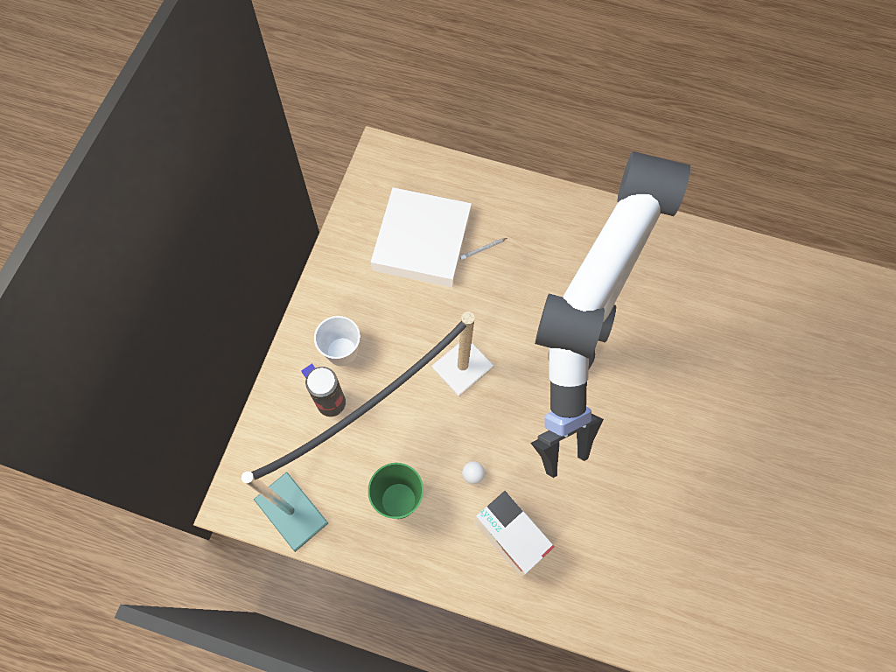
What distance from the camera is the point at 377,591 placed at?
1.93m

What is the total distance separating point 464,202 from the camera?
145.3 centimetres

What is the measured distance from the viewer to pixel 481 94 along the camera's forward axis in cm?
253.7

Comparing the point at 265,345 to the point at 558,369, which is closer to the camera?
the point at 558,369

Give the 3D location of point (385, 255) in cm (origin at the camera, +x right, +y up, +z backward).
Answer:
(-12.1, 15.6, -140.6)

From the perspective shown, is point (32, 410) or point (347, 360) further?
point (347, 360)

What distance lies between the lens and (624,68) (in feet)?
8.50

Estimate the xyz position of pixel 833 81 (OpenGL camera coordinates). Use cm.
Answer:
(136.9, 90.3, -258.5)

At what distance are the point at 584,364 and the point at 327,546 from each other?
0.61 m

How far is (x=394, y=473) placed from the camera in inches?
48.37

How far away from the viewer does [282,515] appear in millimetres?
1245

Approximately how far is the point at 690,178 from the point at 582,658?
5.039 ft

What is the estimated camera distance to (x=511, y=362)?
1.37 m

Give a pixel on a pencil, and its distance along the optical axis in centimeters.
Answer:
(482, 248), 144.8 centimeters

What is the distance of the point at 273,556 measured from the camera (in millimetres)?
1961

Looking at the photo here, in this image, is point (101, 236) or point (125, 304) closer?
point (101, 236)

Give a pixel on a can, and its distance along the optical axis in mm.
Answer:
(325, 391), 1204 mm

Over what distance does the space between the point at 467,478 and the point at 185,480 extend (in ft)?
2.56

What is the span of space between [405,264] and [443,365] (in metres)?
0.21
